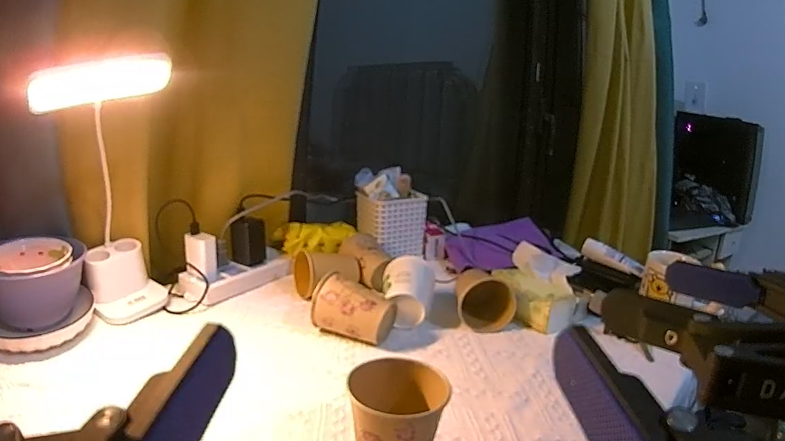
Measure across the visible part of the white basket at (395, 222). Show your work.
Physical size ≈ 11.8 cm
Edge pixels: (357, 223), (425, 224)
Size in pixels = sqrt((425 - 357)^2 + (224 - 223)^2) = 68 px
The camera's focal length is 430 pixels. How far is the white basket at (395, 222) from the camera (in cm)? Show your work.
Distance from the camera = focal length * physical size / size in pixels = 430 * 11.8 / 68 = 74.6 cm
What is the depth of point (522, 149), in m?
1.27
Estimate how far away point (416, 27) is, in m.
1.01
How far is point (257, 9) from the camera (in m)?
0.53
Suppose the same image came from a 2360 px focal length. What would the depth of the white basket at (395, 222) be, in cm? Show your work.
Distance from the camera = focal length * physical size / size in pixels = 2360 * 11.8 / 68 = 409.5 cm
